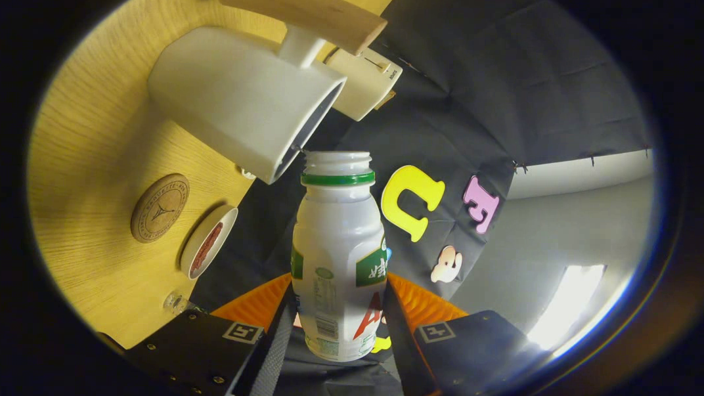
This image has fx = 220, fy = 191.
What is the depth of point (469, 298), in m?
1.303
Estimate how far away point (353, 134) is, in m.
0.910
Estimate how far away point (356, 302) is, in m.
0.103
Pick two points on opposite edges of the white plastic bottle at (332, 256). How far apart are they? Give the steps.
True size ~ 5.1 cm
Edge pixels: (291, 256), (386, 256)
Apparent size = 386 - 291 = 95 px
